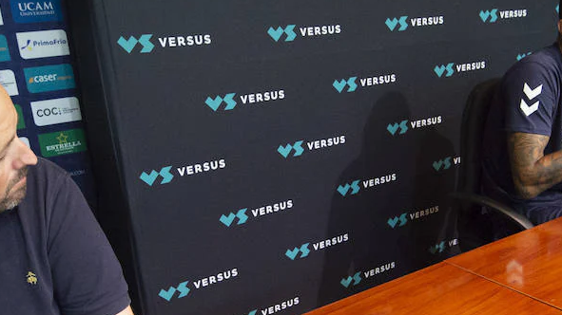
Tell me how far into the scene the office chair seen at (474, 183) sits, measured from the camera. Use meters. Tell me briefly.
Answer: 2.07 m, roughly.
